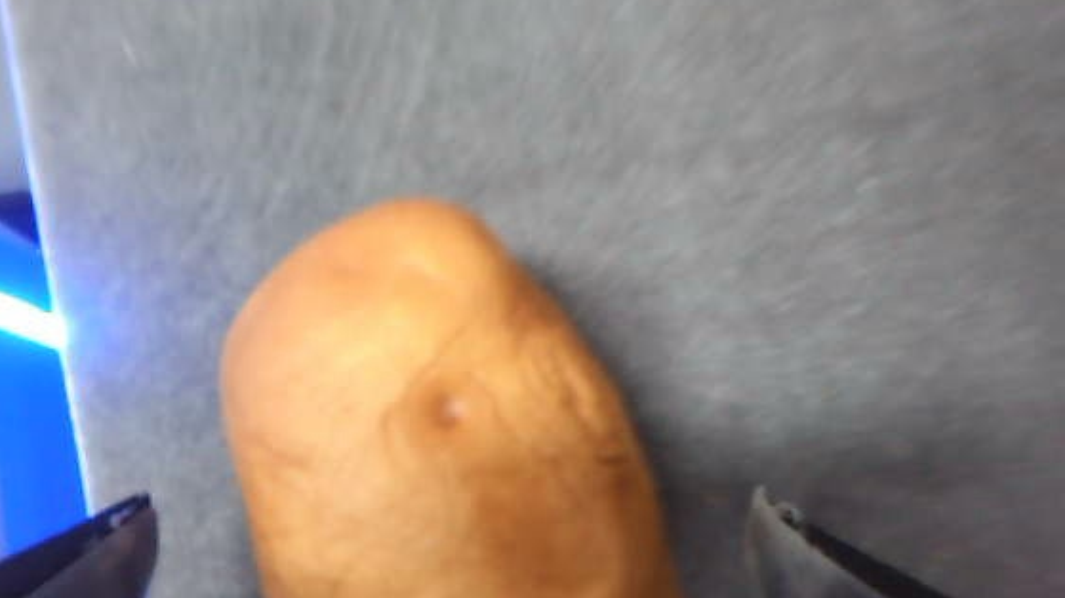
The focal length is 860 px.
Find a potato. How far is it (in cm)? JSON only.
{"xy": [465, 564], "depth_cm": 10.5}
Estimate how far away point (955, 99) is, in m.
0.166
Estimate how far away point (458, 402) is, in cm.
10.8
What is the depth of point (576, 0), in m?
0.166
